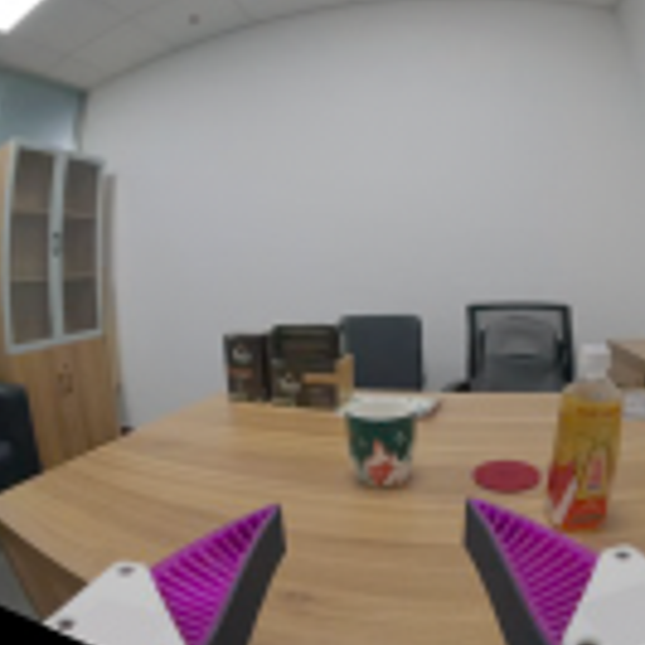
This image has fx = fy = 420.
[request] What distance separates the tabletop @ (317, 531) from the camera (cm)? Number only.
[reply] 39.9
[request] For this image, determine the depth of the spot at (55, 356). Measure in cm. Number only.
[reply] 205.0
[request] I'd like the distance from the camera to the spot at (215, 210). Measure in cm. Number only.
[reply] 224.0
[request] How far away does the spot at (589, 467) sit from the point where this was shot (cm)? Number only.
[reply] 33.0
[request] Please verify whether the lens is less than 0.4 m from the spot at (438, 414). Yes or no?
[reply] No.
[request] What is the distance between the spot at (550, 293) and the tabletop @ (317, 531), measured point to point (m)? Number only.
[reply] 1.777
